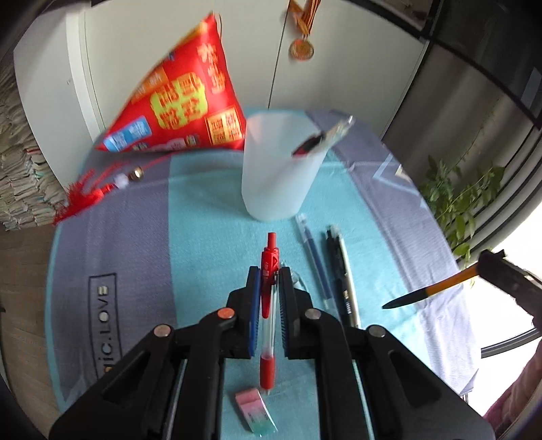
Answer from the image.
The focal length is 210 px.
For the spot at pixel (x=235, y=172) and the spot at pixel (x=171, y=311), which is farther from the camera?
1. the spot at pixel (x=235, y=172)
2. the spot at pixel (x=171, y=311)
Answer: 1
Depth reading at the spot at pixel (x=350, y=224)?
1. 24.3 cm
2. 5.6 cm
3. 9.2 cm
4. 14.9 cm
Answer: 1
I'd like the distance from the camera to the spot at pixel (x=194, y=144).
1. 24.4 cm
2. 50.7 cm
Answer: 1
